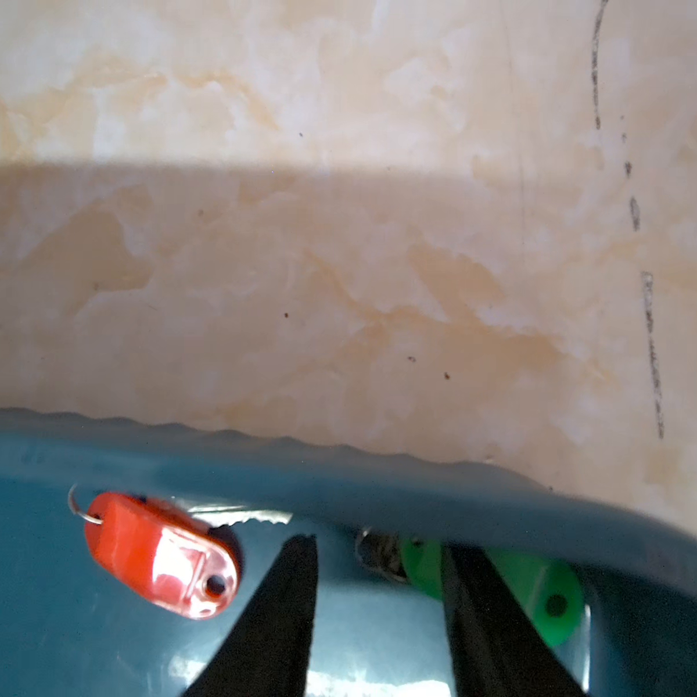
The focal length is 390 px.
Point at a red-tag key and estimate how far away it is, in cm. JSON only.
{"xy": [160, 559], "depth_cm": 10.9}
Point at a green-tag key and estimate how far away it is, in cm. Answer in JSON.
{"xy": [548, 595], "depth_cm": 10.3}
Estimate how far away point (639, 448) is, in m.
0.11
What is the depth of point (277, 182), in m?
0.12
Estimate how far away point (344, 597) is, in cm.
10.9
